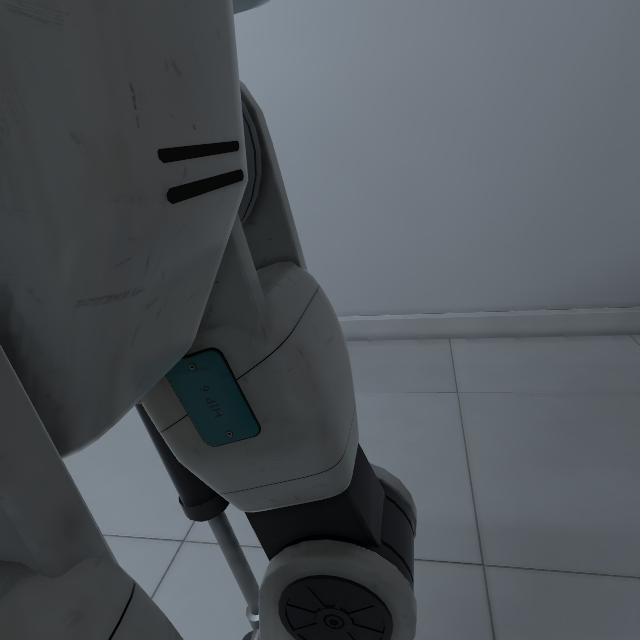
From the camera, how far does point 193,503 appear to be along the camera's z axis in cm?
37.5

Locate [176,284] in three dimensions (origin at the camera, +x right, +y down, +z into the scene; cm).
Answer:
(-5.1, -1.3, 16.5)

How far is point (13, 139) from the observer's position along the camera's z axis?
10.0cm

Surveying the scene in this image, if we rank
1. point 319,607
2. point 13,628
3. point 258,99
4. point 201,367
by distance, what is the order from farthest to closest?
point 258,99, point 319,607, point 201,367, point 13,628

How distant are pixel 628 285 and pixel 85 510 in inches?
71.62

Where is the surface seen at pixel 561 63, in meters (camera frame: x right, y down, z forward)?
(0.706, -0.750, 1.362)

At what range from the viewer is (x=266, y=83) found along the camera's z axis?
1.533m

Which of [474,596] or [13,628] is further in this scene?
[474,596]

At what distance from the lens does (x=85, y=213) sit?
0.360ft

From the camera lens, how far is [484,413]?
128.5cm

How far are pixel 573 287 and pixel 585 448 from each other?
68.6 cm

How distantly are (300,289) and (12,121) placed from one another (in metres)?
0.223

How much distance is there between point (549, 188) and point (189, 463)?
1538mm

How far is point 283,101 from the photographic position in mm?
1545

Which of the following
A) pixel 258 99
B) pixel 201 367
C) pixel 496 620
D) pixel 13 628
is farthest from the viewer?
pixel 258 99

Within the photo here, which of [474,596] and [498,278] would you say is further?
[498,278]

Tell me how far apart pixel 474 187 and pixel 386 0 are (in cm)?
61.9

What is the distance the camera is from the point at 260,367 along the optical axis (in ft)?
0.861

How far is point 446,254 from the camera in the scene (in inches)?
64.48

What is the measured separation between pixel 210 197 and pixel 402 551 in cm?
31.1

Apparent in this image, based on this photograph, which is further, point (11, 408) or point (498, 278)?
point (498, 278)

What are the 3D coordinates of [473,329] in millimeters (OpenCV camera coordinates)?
(564, 35, 1711)

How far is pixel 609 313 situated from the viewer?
5.239 feet
